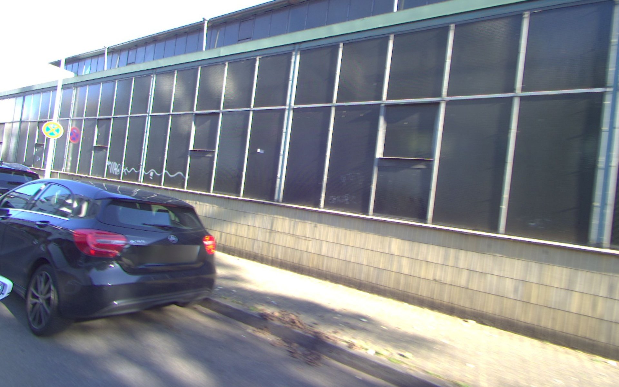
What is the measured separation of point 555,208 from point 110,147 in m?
11.5

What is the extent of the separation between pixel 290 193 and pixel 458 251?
3.21 meters

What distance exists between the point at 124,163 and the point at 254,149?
17.2ft

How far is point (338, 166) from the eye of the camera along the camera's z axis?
19.1ft

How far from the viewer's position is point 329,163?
6.03 metres

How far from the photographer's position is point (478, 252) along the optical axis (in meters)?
4.52

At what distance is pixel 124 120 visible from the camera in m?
9.78

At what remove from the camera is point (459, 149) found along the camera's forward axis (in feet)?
15.8

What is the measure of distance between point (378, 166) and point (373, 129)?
651 millimetres

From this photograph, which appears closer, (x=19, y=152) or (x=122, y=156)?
(x=122, y=156)

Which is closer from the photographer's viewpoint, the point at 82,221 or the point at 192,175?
the point at 82,221

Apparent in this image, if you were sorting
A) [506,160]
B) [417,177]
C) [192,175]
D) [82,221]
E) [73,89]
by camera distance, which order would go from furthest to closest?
[73,89], [192,175], [417,177], [506,160], [82,221]

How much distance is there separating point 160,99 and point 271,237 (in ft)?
17.9

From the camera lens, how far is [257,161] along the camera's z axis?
6.87 meters

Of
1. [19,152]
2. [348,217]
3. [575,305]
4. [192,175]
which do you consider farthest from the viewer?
[19,152]

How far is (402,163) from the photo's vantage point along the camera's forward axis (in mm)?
5235

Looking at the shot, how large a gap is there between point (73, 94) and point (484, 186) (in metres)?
13.8

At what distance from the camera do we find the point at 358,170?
568cm

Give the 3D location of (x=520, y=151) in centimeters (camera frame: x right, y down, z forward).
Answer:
(290, -67, 439)

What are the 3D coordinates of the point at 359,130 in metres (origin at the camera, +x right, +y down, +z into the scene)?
(0.87, -1.23, 5.66)

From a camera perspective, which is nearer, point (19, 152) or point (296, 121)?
point (296, 121)

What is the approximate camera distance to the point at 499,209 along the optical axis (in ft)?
14.7

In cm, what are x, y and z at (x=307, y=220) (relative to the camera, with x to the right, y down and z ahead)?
(-7, 33, 602)
